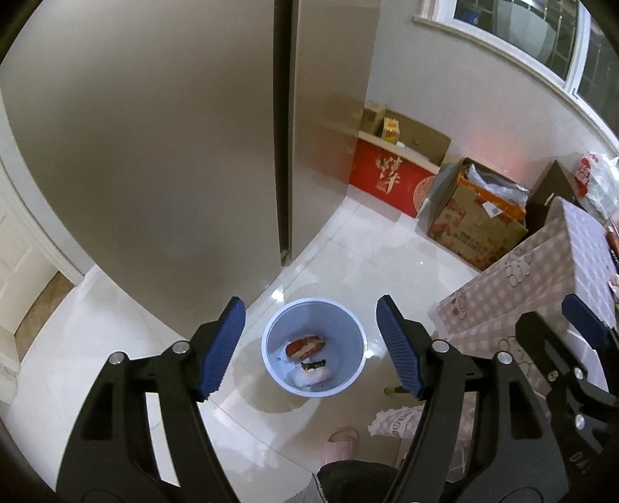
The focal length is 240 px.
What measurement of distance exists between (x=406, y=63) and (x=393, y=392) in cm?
137.1

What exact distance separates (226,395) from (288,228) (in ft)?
1.980

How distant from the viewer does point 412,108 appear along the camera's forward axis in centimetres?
97.9

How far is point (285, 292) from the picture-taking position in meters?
0.870

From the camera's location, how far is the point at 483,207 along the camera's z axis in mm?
797

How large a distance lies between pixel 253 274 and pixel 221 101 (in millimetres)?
525

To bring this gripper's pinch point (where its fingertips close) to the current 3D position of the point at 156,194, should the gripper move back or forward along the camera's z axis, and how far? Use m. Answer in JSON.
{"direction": "forward", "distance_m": 0.165}

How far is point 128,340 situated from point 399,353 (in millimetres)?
986

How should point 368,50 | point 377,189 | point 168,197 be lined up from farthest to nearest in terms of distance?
point 377,189, point 368,50, point 168,197

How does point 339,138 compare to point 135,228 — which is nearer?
point 135,228

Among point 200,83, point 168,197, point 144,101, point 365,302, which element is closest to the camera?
point 144,101

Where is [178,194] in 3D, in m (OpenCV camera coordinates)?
(-0.211, -0.070, 0.335)

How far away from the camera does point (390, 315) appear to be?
99 mm

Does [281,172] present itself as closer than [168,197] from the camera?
No

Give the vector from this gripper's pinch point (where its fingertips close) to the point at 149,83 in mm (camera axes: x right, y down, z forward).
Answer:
(-194, -221, 60)

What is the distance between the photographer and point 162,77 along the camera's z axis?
199 mm

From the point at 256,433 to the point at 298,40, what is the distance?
3.322ft

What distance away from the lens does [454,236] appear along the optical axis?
3.183ft

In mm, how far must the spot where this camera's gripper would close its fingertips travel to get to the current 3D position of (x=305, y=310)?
503

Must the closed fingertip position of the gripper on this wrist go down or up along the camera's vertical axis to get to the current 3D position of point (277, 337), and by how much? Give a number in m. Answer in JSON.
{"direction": "down", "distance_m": 0.238}

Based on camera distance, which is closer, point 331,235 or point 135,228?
point 135,228

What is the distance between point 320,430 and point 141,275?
0.669m

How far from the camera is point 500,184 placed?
760mm

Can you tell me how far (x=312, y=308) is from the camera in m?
0.608

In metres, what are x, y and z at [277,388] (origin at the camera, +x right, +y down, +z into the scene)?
(-0.110, 0.480, 0.651)

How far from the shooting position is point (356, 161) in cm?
112.7

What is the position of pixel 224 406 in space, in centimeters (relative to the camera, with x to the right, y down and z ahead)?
(-27.8, 53.7, 59.1)
